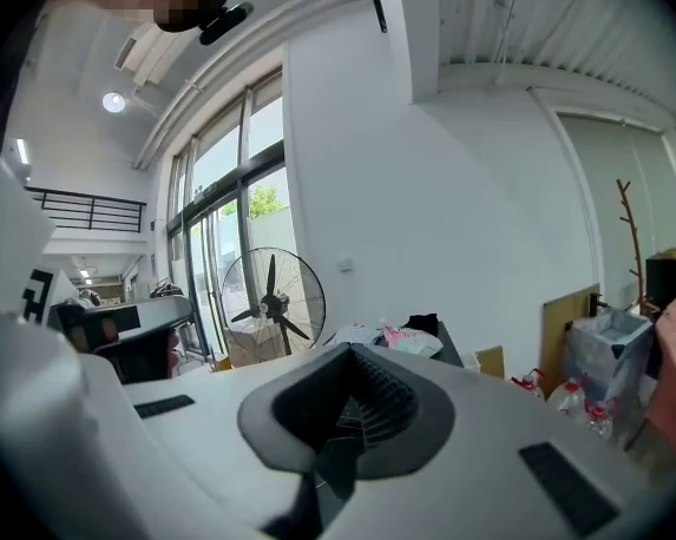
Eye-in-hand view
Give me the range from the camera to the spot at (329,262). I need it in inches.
55.8 in.

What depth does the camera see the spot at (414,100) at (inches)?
39.8 in.

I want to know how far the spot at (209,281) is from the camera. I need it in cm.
260.6 cm.

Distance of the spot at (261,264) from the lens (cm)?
126.9 cm.

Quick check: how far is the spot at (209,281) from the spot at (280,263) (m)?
2.174 m.

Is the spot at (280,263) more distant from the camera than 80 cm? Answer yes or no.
Yes.

